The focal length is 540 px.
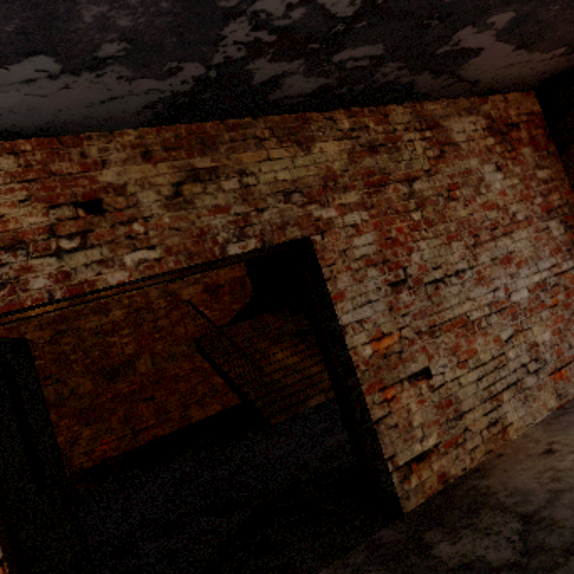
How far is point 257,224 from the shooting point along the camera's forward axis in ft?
13.0

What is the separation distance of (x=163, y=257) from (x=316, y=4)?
71.4 inches

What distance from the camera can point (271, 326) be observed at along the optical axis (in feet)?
38.2

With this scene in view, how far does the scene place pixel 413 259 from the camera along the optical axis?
4581mm

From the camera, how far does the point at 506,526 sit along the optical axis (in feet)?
11.1

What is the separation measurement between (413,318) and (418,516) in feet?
4.90

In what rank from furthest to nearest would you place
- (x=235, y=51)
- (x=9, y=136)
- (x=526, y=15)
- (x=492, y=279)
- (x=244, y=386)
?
(x=244, y=386) → (x=492, y=279) → (x=526, y=15) → (x=9, y=136) → (x=235, y=51)

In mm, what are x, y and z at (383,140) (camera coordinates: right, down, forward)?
(875, -1332, 4691)

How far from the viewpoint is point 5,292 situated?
3.13m

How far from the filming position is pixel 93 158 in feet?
11.5

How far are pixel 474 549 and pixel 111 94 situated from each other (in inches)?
135

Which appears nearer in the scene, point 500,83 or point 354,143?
point 354,143

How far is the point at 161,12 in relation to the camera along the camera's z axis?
8.10 feet

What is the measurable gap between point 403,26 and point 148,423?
10594 mm

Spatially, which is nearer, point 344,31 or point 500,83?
point 344,31

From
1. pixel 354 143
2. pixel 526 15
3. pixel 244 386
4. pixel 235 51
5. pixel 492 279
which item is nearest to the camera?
pixel 235 51

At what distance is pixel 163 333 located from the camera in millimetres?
12617

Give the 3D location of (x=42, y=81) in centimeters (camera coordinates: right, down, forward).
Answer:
(-123, -106, 275)

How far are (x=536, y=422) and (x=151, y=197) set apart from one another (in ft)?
12.8

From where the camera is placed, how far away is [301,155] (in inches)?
167

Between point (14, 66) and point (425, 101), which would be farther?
point (425, 101)

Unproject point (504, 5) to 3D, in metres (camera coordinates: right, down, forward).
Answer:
(1.49, -1.94, 3.48)

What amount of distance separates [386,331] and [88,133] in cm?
261
